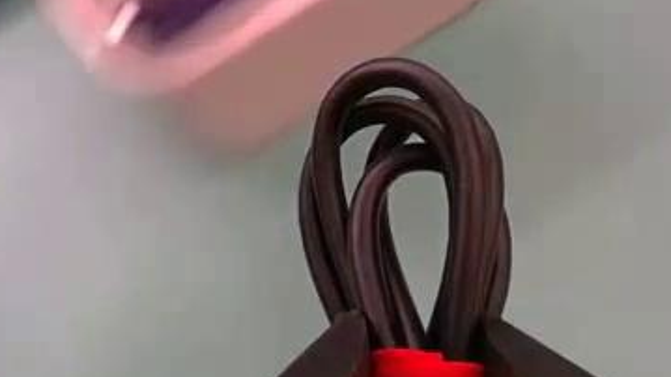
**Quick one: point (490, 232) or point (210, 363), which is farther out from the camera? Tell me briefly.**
Of point (210, 363) and point (490, 232), the one with the larger depth is point (210, 363).

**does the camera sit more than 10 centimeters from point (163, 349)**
Yes

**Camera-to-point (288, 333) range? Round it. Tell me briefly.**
The camera is separated from point (288, 333) by 26 centimeters.

